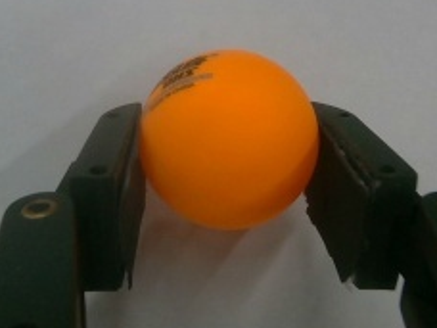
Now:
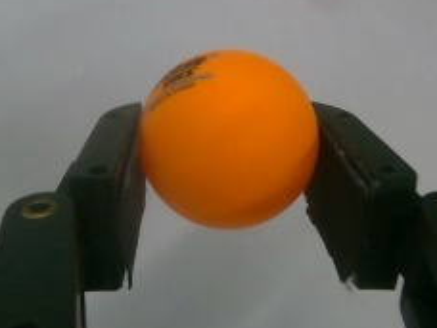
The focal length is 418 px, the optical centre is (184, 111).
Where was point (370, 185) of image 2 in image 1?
on the gripper
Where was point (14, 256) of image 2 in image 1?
on the gripper
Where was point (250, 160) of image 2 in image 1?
moved
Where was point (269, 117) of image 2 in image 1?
moved
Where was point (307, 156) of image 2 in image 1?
on the gripper
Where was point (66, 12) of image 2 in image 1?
out of view
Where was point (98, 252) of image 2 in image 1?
on the gripper
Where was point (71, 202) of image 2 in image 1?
on the gripper
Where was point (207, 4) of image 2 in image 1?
out of view
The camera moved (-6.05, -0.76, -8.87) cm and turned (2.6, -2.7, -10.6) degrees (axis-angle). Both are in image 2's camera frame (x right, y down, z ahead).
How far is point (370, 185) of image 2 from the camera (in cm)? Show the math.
In image 1: it moves with the camera, so can't triangulate
Depth: about 6.9 cm
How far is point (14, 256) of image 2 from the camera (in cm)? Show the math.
In image 1: it moves with the camera, so can't triangulate
Depth: about 5.8 cm
